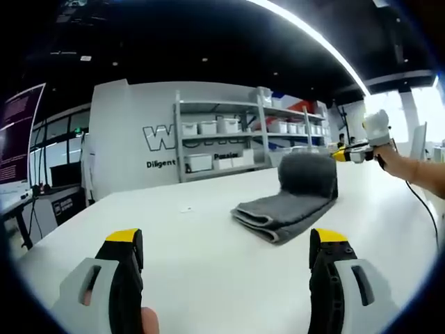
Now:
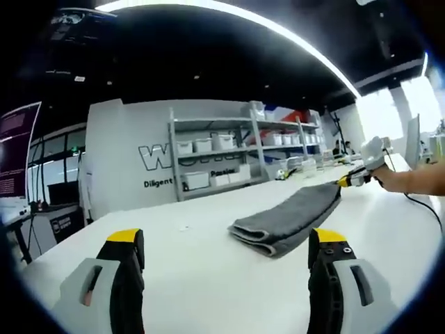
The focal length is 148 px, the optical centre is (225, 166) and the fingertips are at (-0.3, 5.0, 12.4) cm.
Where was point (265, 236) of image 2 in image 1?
[268, 221]
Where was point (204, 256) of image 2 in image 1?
[206, 239]
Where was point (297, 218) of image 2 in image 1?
[299, 206]
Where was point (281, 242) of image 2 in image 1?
[283, 229]
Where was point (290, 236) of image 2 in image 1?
[293, 224]
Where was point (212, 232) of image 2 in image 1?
[214, 215]
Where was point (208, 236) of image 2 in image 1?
[210, 218]
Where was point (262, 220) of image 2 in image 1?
[266, 206]
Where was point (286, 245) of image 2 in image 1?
[289, 232]
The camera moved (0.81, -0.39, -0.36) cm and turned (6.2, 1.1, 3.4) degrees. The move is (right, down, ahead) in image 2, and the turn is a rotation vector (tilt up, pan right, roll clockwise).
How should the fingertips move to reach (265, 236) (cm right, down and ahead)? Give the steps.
In image 1: (268, 221)
Lens distortion: too large to triangulate
Depth by eye ≈ 21.6 cm
Right of the camera ≈ 6.5 cm
Down from the camera ≈ 11.4 cm
Offset = (right, down, depth) - fingertips = (6.5, 11.4, 21.6) - (-0.3, 5.0, 12.4) = (6.8, 6.4, 9.2) cm
Between the fingers? no
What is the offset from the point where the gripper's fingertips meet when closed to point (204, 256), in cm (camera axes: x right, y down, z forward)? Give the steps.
In image 1: (206, 239)
Lens distortion: too large to triangulate
Depth by eye ≈ 23.6 cm
Right of the camera ≈ -3.9 cm
Down from the camera ≈ 16.7 cm
Offset = (right, down, depth) - fingertips = (-3.9, 16.7, 23.6) - (-0.3, 5.0, 12.4) = (-3.6, 11.7, 11.2) cm
Between the fingers? no
